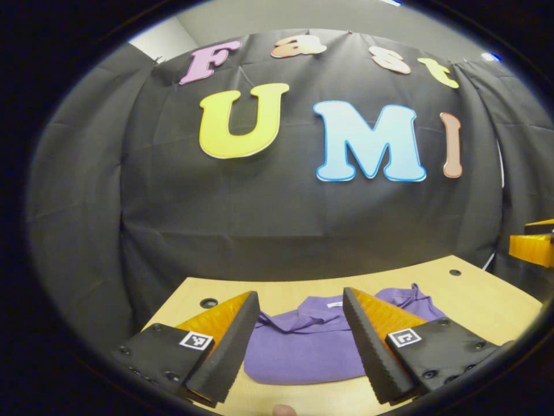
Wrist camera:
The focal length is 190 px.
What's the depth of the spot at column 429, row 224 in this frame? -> 52 cm
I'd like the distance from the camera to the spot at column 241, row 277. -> 64 cm
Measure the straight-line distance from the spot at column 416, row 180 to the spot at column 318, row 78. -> 54 cm
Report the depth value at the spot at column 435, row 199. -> 49 cm
